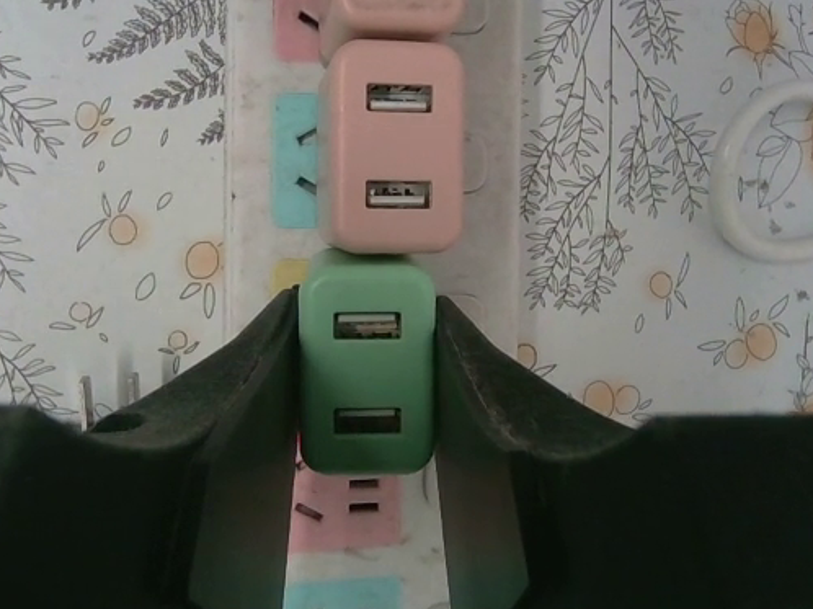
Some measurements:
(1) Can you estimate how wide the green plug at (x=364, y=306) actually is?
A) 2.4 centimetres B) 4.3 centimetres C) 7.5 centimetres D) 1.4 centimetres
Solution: A
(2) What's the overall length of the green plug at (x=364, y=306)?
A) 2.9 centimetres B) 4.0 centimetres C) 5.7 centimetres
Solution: B
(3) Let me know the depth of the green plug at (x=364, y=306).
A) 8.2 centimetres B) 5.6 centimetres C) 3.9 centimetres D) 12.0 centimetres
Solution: D
